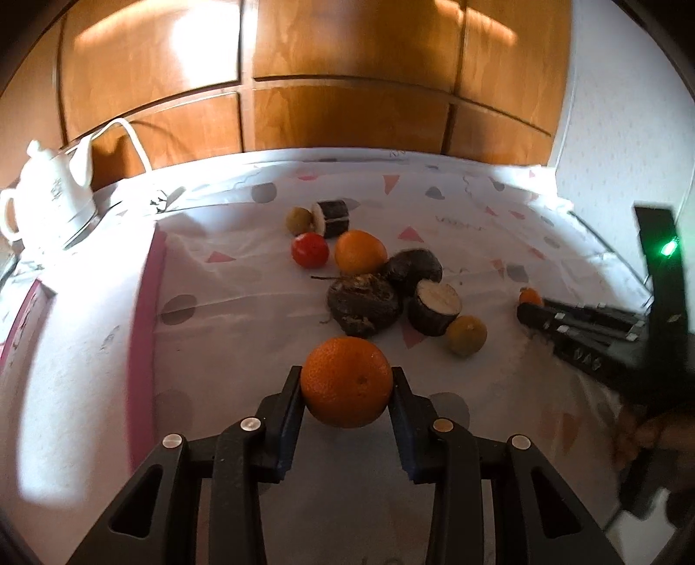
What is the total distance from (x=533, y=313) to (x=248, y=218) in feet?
0.932

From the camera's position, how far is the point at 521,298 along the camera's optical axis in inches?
7.64

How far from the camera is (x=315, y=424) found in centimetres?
12.1

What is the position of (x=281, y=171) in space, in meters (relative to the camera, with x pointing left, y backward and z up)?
(0.095, -0.358, 0.197)

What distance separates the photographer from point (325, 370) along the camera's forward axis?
9.5 centimetres

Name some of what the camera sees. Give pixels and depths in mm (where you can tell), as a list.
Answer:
- dark cut cylinder (332, 211): 229 mm
- small olive fruit (298, 218): 238 mm
- white teapot (47, 195)
- yellow-green fruit (466, 336): 147 mm
- red tomato (309, 249): 203 mm
- pink-edged board (150, 304): 152 mm

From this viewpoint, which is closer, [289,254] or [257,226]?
[289,254]

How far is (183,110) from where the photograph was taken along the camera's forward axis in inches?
11.43

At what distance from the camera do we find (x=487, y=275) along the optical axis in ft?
0.738

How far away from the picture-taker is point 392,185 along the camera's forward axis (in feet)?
1.065

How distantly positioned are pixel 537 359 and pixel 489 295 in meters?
0.071

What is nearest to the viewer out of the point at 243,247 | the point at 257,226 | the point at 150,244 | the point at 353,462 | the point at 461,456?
the point at 461,456

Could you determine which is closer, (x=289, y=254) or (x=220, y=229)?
(x=289, y=254)

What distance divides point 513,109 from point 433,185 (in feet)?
1.235

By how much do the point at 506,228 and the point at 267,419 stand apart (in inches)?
14.44

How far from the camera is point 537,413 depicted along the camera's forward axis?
12.5 cm

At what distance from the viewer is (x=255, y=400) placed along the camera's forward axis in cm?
12.6

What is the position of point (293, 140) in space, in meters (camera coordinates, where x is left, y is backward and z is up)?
(0.088, -0.392, 0.279)
